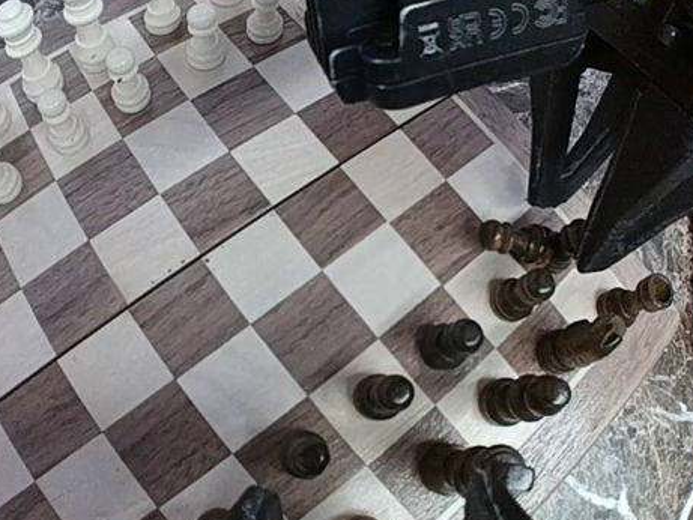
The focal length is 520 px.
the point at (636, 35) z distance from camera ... 11 centimeters
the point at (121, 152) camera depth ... 18 centimeters
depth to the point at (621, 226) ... 14 centimeters
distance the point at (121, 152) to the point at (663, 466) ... 27 centimeters
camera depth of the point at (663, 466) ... 20 centimeters
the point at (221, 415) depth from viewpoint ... 16 centimeters
